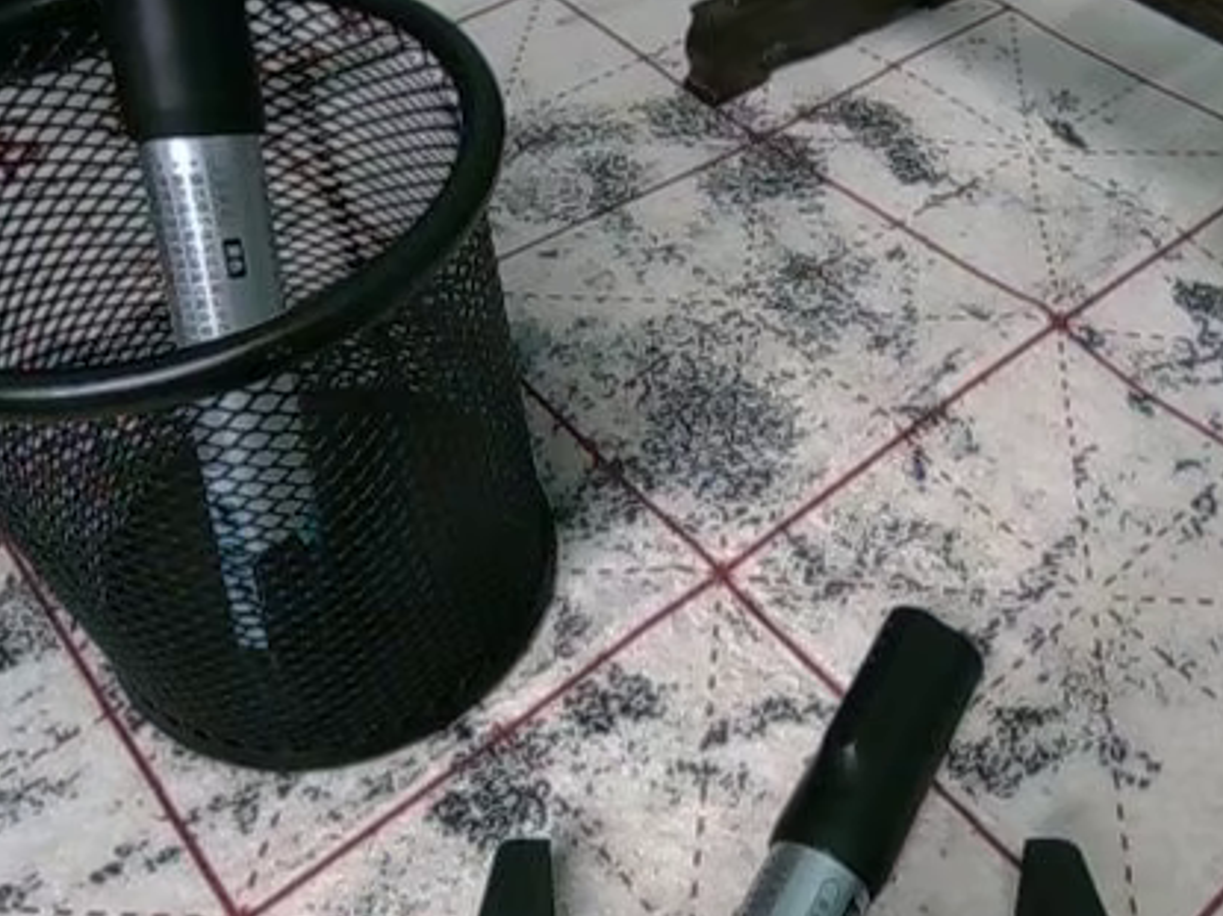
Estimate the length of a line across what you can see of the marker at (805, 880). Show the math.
Actual size ≈ 1.6 cm
Endpoints: (767, 861), (864, 910)
Size in pixels = sqrt((864 - 767)^2 + (910 - 861)^2) = 109 px
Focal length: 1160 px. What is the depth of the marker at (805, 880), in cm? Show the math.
Distance = focal length * actual size / size in pixels = 1160 * 1.6 / 109 = 17.0 cm
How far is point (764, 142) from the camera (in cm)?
30.0
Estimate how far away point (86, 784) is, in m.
0.194
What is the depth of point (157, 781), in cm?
19.5
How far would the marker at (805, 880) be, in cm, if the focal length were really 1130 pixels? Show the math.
Distance = focal length * actual size / size in pixels = 1130 * 1.6 / 109 = 16.6 cm
